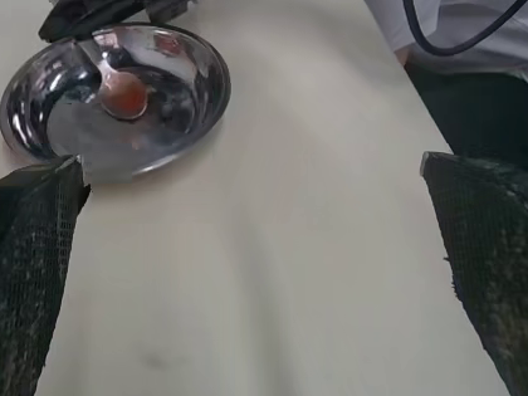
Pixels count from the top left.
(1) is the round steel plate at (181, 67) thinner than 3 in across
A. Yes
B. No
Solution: B.
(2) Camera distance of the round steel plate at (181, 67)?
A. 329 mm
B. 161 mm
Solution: A.
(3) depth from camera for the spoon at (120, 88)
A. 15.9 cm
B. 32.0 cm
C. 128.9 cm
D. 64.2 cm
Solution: B.
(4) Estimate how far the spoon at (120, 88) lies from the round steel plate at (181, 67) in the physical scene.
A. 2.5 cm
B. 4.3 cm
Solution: B.
